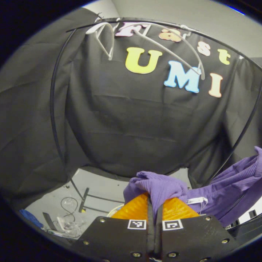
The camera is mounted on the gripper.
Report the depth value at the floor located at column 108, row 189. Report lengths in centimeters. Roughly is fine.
Around 102 cm.

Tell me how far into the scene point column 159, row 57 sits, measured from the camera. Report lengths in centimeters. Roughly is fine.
91 cm, roughly.

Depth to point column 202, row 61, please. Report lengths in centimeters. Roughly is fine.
Close to 88 cm.

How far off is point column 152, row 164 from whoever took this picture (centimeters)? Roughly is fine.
It's about 126 cm away.

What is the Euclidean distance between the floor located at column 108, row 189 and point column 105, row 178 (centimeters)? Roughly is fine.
Just about 17 cm.

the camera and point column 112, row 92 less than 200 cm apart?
Yes.

